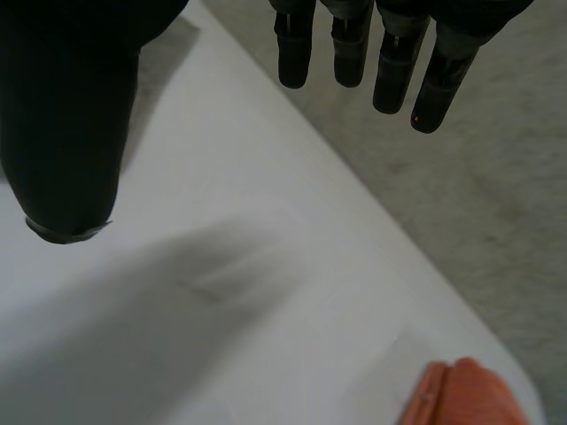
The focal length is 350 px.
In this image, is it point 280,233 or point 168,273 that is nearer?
point 168,273

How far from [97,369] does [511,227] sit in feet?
2.08

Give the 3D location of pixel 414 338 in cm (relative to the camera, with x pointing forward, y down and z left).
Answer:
(41.3, 15.4, -15.9)

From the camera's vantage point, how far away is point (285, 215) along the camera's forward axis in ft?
1.32

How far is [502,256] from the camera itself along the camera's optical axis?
23.55 inches

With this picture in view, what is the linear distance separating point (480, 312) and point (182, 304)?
598mm

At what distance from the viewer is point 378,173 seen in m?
0.68

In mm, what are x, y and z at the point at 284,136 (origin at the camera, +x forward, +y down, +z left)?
(572, -119, -7)

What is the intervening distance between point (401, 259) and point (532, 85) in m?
0.34

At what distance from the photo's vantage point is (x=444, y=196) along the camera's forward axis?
24.76 inches

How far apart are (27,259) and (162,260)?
0.08 meters

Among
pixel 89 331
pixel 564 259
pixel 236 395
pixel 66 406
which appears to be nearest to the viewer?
pixel 66 406

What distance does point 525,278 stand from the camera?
1.923 feet

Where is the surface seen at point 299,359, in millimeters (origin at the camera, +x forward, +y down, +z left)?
(271, 116, -15)

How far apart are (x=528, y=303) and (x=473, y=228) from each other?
0.500ft

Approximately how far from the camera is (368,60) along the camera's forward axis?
2.145 feet

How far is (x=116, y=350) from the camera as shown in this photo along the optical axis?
18.8cm

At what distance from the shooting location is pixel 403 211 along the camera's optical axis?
0.67 meters

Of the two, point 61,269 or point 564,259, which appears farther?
point 564,259

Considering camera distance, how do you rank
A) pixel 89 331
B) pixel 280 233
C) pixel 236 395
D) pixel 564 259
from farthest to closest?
pixel 564 259 > pixel 280 233 > pixel 236 395 > pixel 89 331

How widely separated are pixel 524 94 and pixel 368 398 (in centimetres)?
52.7

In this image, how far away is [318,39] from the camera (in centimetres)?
69.6

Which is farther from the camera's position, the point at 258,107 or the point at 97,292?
the point at 258,107
